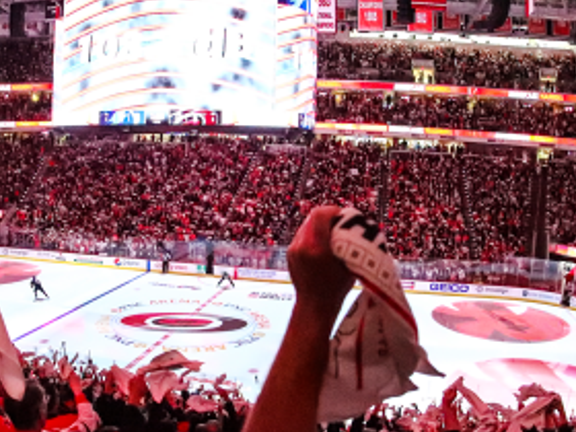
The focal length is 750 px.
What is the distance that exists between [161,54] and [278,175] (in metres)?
17.3

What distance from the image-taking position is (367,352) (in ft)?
5.31

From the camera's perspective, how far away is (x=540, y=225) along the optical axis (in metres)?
40.5

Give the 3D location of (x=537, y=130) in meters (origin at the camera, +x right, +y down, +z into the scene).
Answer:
(14.94, -5.04, 47.19)

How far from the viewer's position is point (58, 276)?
34.5 meters

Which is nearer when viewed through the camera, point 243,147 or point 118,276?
point 118,276

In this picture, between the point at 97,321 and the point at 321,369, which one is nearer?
the point at 321,369

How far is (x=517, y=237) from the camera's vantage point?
38.4 m

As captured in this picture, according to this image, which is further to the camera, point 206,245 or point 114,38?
point 206,245

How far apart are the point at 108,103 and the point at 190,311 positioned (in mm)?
8598

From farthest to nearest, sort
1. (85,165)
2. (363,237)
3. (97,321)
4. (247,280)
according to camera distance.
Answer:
(85,165) → (247,280) → (97,321) → (363,237)

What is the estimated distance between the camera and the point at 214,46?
2852 centimetres

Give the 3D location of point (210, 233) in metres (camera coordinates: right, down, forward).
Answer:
(-4.07, 0.94, 39.38)

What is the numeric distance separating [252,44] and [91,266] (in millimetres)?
15305

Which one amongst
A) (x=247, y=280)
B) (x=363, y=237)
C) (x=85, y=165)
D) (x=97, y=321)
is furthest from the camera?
(x=85, y=165)

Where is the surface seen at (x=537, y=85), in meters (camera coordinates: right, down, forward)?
(15.53, -8.06, 49.30)

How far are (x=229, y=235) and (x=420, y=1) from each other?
19.8 metres

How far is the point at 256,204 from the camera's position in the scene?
42.0 meters

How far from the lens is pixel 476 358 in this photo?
23541mm

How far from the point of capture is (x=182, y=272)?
1414 inches

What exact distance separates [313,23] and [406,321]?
93.3ft

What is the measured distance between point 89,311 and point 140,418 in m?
21.2

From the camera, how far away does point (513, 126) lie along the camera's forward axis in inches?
1882
